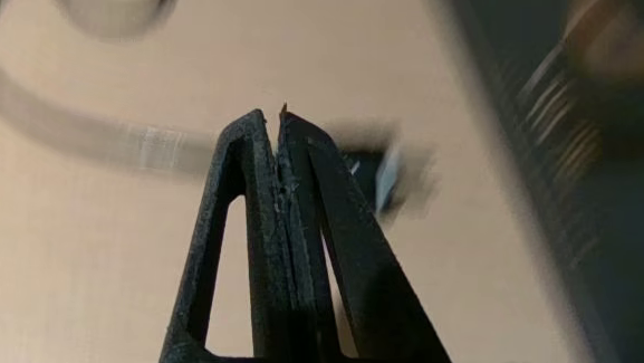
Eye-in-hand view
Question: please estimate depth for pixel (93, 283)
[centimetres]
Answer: approximately 24.4 cm

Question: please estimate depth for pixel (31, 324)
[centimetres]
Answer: approximately 23.1 cm

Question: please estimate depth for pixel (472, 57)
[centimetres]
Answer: approximately 31.6 cm

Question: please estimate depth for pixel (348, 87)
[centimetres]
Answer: approximately 31.0 cm

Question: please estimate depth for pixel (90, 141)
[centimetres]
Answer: approximately 27.2 cm

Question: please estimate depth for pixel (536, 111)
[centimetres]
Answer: approximately 27.7 cm

